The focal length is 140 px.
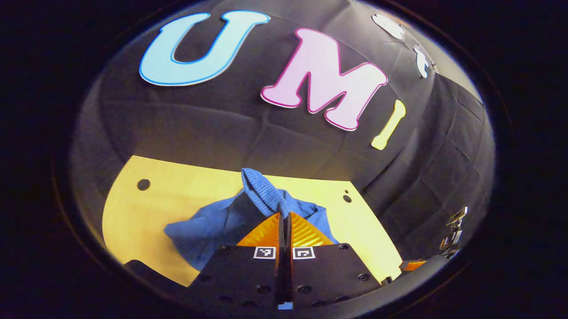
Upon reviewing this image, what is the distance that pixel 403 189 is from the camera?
58.3 cm

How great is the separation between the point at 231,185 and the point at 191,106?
0.310 metres

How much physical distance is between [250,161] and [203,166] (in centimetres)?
17.0

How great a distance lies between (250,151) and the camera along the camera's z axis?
17.13 inches

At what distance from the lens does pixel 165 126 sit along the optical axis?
0.286m

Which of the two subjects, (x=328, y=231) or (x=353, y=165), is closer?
(x=328, y=231)

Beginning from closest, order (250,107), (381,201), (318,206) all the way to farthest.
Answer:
(250,107)
(318,206)
(381,201)

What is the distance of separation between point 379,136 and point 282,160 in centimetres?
41.9

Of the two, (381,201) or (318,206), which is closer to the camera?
(318,206)

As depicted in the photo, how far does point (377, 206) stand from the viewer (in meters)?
0.724

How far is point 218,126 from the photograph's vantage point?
13.38 inches

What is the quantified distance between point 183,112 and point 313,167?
0.507 m

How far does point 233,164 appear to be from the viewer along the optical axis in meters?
0.464

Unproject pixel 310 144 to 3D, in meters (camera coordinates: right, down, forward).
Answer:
(0.089, -0.073, 0.463)

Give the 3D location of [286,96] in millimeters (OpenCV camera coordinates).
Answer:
(6, -191, 320)

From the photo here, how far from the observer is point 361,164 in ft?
1.959

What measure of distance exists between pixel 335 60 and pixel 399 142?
554 millimetres

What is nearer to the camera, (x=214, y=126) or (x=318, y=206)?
(x=214, y=126)

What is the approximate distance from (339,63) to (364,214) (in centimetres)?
64.2

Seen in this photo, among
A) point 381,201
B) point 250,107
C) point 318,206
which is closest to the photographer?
point 250,107

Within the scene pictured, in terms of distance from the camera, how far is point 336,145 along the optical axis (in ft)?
1.618

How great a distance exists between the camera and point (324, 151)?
0.507 meters

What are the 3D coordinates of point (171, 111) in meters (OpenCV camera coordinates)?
(-0.298, -0.155, 0.263)
